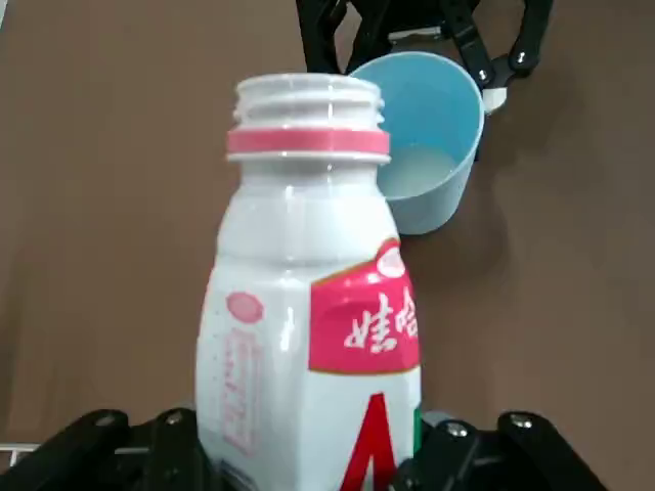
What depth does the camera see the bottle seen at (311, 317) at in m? Approximately 0.08 meters
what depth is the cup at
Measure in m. Approximately 0.24 meters
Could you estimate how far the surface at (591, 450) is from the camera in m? Approximately 0.19 meters
